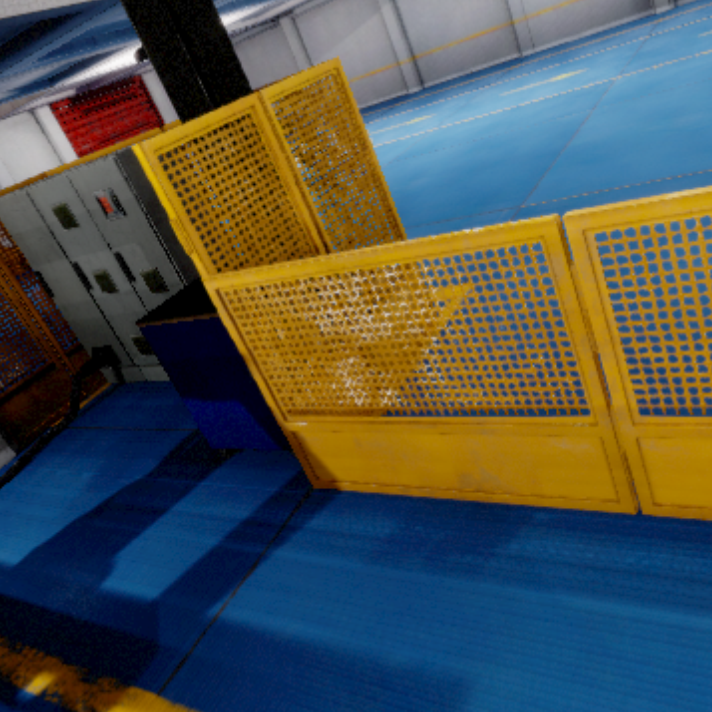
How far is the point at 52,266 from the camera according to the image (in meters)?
6.50

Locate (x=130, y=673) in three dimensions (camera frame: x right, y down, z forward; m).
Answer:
(-1.12, 1.58, 3.41)

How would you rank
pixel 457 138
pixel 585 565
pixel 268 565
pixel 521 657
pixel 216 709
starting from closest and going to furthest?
pixel 521 657
pixel 585 565
pixel 216 709
pixel 268 565
pixel 457 138

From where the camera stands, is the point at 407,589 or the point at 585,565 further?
the point at 407,589

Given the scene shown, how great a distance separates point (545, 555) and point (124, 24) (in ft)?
40.0

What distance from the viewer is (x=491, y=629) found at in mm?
2744

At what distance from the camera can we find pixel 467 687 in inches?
101

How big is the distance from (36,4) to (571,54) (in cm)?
1302

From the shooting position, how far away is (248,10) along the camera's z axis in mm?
15601

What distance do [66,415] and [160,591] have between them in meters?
3.43

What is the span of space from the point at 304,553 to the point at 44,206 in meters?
4.26

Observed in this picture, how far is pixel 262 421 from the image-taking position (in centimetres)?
427

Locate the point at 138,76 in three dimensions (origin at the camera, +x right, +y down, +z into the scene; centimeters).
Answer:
(-736, -963, 2189)

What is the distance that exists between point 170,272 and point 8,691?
3205 millimetres

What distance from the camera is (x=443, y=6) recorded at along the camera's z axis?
19.4 meters

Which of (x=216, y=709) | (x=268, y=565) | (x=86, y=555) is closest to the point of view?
(x=216, y=709)

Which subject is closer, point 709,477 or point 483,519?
point 709,477

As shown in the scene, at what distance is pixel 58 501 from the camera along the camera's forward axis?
5365 mm

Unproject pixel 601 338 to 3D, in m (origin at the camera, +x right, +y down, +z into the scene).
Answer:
(0.98, -0.08, 2.47)

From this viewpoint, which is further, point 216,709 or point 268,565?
point 268,565

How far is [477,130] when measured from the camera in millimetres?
11778

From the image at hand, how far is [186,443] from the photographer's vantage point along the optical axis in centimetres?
535

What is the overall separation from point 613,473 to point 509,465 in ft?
1.69
